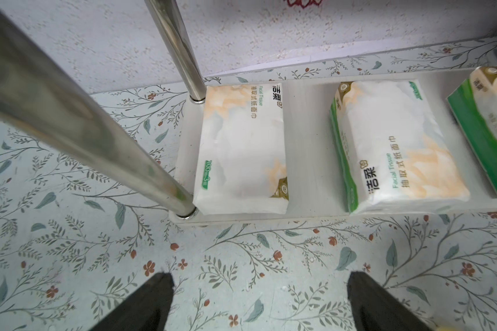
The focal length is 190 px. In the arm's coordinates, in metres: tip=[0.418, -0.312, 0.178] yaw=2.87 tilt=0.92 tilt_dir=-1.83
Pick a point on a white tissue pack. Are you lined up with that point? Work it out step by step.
White tissue pack: at (241, 173)
Going straight down, the gripper lands at: (268, 276)
Offset right in the image: about -0.022 m
Offset up in the image: about 0.077 m
Image right, in the arm's axes = (cos(yaw), sin(yaw)) = (cos(2.87), sin(2.87)) = (-0.963, 0.268)
Image up, in the arm's axes = (-sin(yaw), cos(yaw)) = (-0.268, -0.963)
Move = offset right * image right + offset up * image up = -0.022 * (-0.963, 0.268) + 0.077 * (-0.268, -0.963) = (0.001, -0.080) m
Goal = tip + move = (0.418, -0.312) + (0.001, -0.080) = (0.419, -0.392) m
Distance to move = sqrt(0.001^2 + (-0.080)^2) = 0.080 m
Lined up (within 0.02 m)? 0.080 >= 0.02, so no
